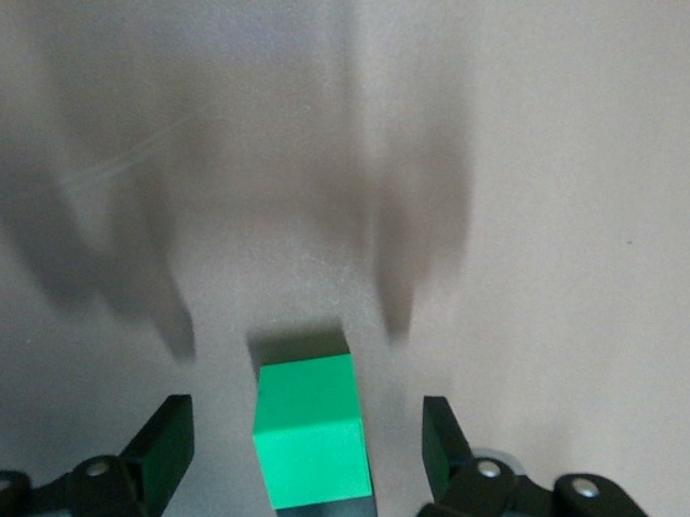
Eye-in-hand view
1. How far away from the viewer does point (624, 339) sit? Reply in plain English.
Its depth is about 0.185 m.
2. Depth estimate for the green cube, please. Reply in plain English.
It's 0.140 m away.
3. how far between point (397, 5) and point (371, 53)
Reply in plain English.
Around 0.014 m.
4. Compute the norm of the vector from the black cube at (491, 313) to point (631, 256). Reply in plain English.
This photo doesn't show any black cube.
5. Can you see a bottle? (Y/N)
N
